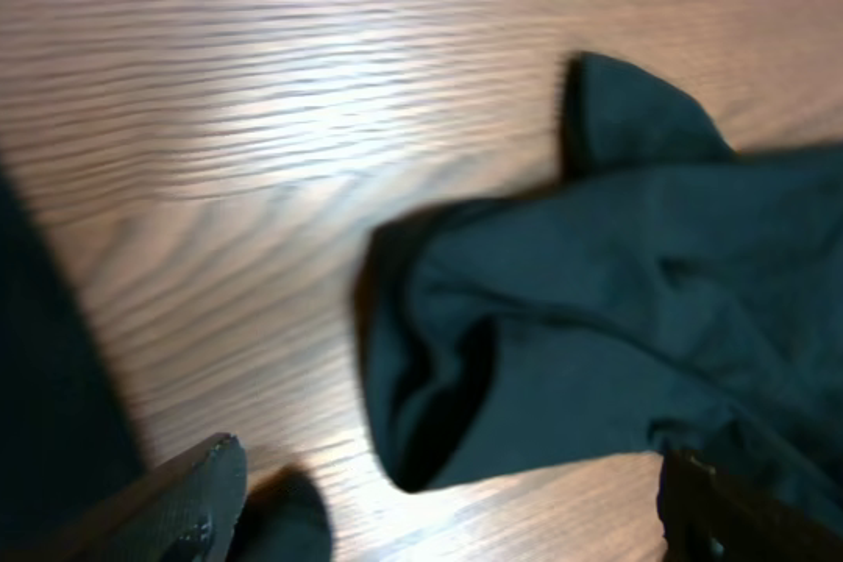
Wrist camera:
How far are the tips of the gripper jaws from the dark cloth at pixel (x=695, y=303) in cm?
26.0

